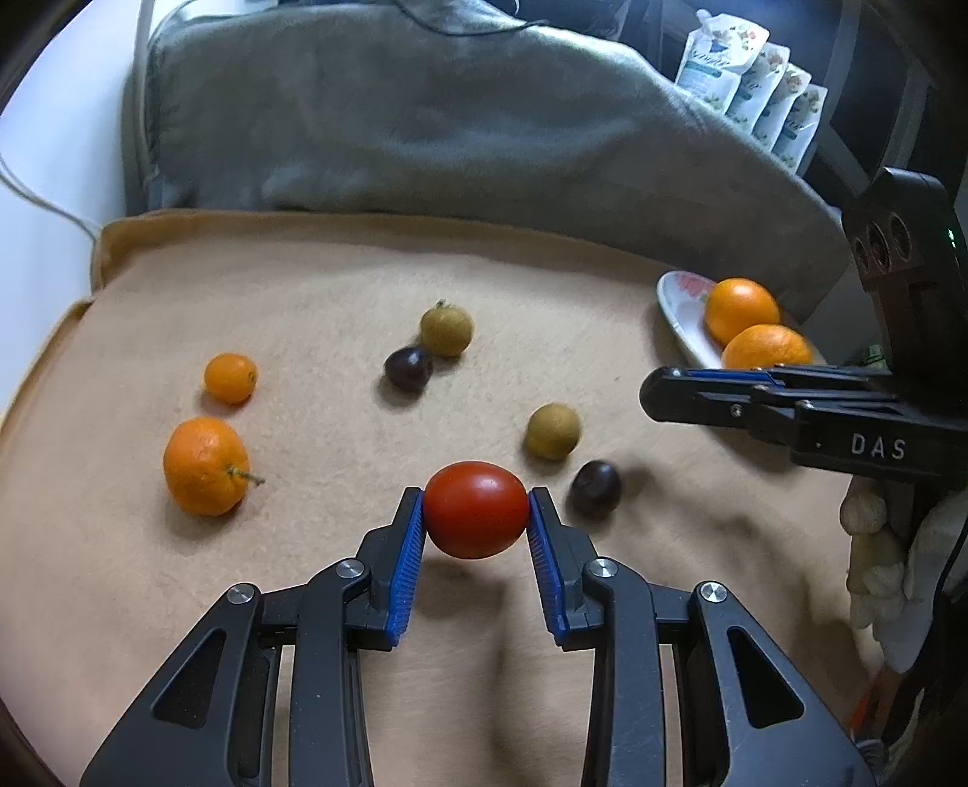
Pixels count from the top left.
Question: If this were one lens of a stereo pair, which would show the larger disparity between left and right images: the red cherry tomato located at (x=475, y=503) or the grey blanket-covered bulk? Answer in JSON.
Answer: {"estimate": "the red cherry tomato"}

Question: Ranking the objects by how close they appear to the image's bottom edge, closest first, does the grey blanket-covered bulk rank above the red cherry tomato located at (x=475, y=503)? Answer in JSON.
Answer: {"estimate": "no"}

Question: Using top-left origin pixel coordinates, which of the grey blanket-covered bulk or the red cherry tomato located at (x=475, y=503) has the maximum vertical coordinate? Answer in JSON.
Answer: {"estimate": "the red cherry tomato"}

